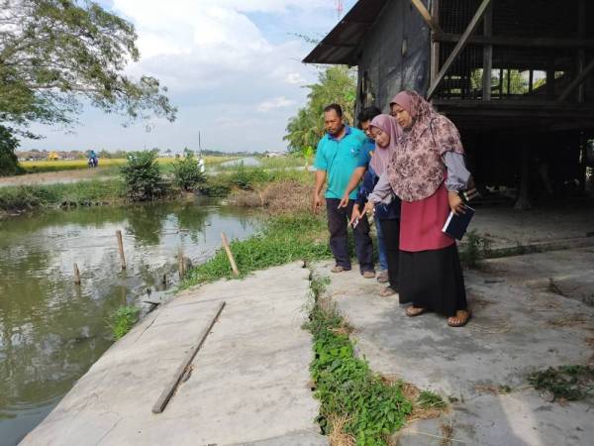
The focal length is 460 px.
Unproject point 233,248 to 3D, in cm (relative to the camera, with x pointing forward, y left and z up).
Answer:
(718, 100, -39)

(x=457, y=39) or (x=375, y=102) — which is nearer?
(x=457, y=39)

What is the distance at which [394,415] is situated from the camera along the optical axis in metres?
2.29

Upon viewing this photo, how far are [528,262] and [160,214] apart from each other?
15579 mm

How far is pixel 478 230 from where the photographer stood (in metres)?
6.81

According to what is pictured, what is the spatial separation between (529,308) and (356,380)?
5.87 ft

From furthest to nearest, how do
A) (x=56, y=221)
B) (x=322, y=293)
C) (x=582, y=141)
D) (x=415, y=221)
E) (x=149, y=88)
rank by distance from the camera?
1. (x=149, y=88)
2. (x=56, y=221)
3. (x=582, y=141)
4. (x=322, y=293)
5. (x=415, y=221)

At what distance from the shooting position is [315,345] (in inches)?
130

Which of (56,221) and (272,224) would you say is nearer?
(272,224)

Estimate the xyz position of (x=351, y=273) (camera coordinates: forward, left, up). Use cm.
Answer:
(507, -60, -55)

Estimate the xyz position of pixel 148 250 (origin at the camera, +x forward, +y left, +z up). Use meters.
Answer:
(11.85, 3.83, -0.70)

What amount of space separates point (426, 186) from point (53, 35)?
19531 millimetres

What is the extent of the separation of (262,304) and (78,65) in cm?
1824

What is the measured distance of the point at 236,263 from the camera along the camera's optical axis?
642cm

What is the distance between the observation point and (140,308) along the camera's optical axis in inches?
279

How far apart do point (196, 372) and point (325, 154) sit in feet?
8.15

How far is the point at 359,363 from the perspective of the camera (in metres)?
2.85

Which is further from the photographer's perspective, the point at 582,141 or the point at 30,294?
the point at 582,141

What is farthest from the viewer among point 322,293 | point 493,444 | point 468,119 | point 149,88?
point 149,88

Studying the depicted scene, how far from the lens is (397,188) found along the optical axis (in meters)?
3.38

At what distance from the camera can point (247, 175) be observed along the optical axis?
73.4 ft

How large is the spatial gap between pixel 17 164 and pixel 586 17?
27.6m

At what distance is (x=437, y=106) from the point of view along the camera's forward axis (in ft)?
20.1
